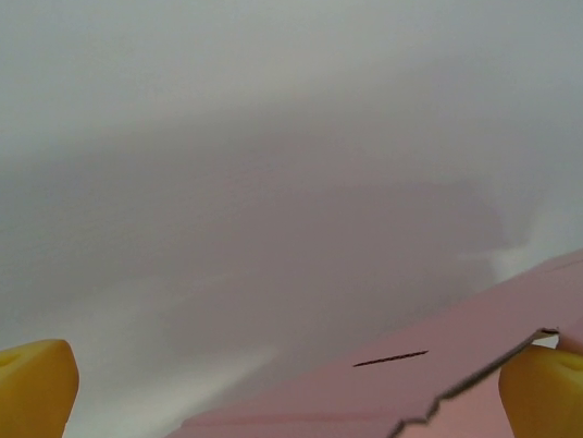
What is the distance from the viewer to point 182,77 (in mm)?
265

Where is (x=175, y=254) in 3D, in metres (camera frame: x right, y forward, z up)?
(-0.064, 0.234, -0.019)

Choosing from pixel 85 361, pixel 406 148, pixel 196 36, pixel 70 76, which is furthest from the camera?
pixel 406 148

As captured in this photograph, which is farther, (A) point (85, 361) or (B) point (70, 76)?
(B) point (70, 76)

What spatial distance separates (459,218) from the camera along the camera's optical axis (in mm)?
316

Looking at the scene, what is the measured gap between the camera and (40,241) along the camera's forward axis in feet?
0.695

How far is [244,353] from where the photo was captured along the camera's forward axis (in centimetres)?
23.4

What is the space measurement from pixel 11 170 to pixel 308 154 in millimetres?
170

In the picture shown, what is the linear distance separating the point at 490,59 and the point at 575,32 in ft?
0.501

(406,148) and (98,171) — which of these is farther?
(406,148)

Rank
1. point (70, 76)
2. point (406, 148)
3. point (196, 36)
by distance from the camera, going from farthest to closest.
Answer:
point (406, 148) → point (196, 36) → point (70, 76)

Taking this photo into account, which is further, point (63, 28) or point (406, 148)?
point (406, 148)

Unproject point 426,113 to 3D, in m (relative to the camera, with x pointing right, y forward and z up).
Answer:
(0.107, 0.335, 0.083)

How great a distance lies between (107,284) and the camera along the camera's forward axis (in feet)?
0.715

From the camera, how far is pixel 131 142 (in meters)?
0.242

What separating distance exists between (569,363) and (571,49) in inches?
18.87

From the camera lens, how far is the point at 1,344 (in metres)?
0.195

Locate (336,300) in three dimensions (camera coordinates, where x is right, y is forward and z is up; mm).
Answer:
(28, 262, -49)

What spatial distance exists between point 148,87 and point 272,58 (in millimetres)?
90

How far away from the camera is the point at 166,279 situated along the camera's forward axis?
0.752 feet

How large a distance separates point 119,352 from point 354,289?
139mm

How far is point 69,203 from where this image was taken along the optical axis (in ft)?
0.727

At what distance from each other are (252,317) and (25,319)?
0.367 feet
